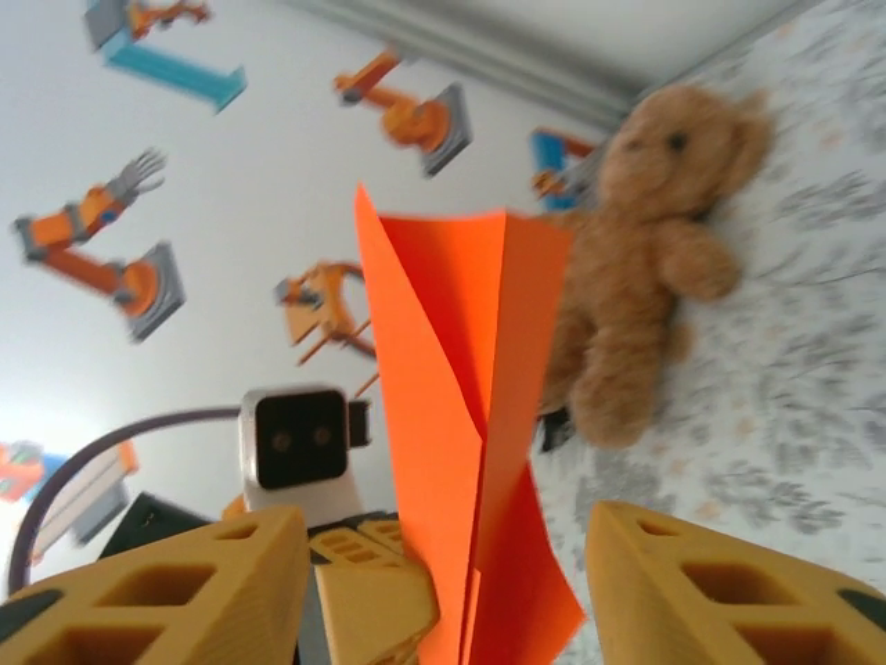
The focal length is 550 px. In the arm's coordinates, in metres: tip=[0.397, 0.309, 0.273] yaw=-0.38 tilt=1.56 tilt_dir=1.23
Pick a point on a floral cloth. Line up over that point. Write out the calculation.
Floral cloth: pixel (764, 449)
Going straight down, the gripper lands: right of the image
Offset right in the image ≈ -0.075 m
Offset up in the image ≈ 0.205 m
Image right, in the arm's axes = (cos(yaw), sin(yaw)) = (cos(-0.38), sin(-0.38)) = (0.929, -0.371)
Image up, in the arm's axes = (-sin(yaw), cos(yaw)) = (0.371, 0.929)
Move = offset right × image right + offset up × image up = -0.075 × (0.929, -0.371) + 0.205 × (0.371, 0.929) = (0.006, 0.218) m
New position = tip + move = (0.397, 0.309) + (0.006, 0.218) = (0.403, 0.527) m
Distance to move = √(0.006² + 0.218²) = 0.218 m
Lined up already (within 0.02 m)? 0.218 ≥ 0.02, so no
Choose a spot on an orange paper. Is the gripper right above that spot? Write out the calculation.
Orange paper: pixel (463, 291)
Going straight down, the gripper lands: right of the image
Offset right in the image ≈ 0.013 m (measured in the arm's xy plane; from this camera angle, the point appears left of the landing spot)
Offset up in the image ≈ 0.073 m
Image right, in the arm's axes = (cos(yaw), sin(yaw)) = (cos(-0.38), sin(-0.38)) = (0.929, -0.371)
Image up, in the arm's axes = (-sin(yaw), cos(yaw)) = (0.371, 0.929)
Move = offset right × image right + offset up × image up = 0.013 × (0.929, -0.371) + 0.073 × (0.371, 0.929) = (0.039, 0.063) m
New position = tip + move = (0.397, 0.309) + (0.039, 0.063) = (0.436, 0.372) m
Distance to move = √(0.039² + 0.063²) = 0.074 m
Lined up (within 0.02 m)? 0.074 ≥ 0.02, so no
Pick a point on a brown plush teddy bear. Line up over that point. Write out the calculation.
Brown plush teddy bear: pixel (690, 146)
Going straight down, the gripper lands: right of the image
Offset right in the image ≈ 0.068 m (measured in the arm's xy plane; from this camera angle, the point appears left of the landing spot)
Offset up in the image ≈ 0.390 m
Image right, in the arm's axes = (cos(yaw), sin(yaw)) = (cos(-0.38), sin(-0.38)) = (0.929, -0.371)
Image up, in the arm's axes = (-sin(yaw), cos(yaw)) = (0.371, 0.929)
Move = offset right × image right + offset up × image up = 0.068 × (0.929, -0.371) + 0.390 × (0.371, 0.929) = (0.208, 0.337) m
New position = tip + move = (0.397, 0.309) + (0.208, 0.337) = (0.605, 0.646) m
Distance to move = √(0.208² + 0.337²) = 0.396 m
Lined up already (within 0.02 m)? 0.396 ≥ 0.02, so no
